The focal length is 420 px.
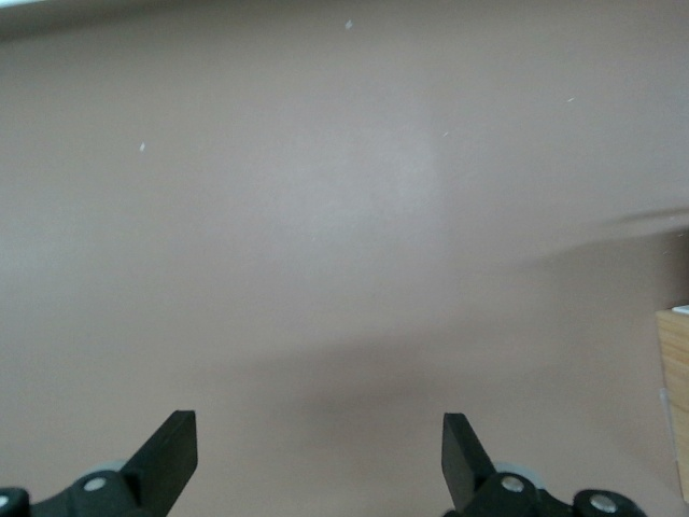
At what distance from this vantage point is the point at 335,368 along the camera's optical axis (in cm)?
55.3

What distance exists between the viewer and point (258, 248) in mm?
550

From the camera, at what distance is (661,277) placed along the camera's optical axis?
535 mm

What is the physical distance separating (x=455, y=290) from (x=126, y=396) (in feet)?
1.530

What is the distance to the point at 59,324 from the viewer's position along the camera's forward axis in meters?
0.563

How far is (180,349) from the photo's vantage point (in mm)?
559

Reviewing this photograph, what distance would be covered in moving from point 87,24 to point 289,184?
34.0 centimetres

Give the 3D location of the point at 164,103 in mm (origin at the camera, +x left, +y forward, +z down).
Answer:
(242, 546, -210)

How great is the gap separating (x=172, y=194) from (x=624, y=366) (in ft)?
2.087

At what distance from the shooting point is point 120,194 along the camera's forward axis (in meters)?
0.553

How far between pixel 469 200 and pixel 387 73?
0.196 m

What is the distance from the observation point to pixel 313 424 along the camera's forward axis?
55.7cm

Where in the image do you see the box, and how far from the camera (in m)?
(672, 377), 0.528 m

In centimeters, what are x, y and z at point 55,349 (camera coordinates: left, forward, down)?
(39.9, 56.4, 11.8)

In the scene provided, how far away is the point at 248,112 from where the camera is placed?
543mm
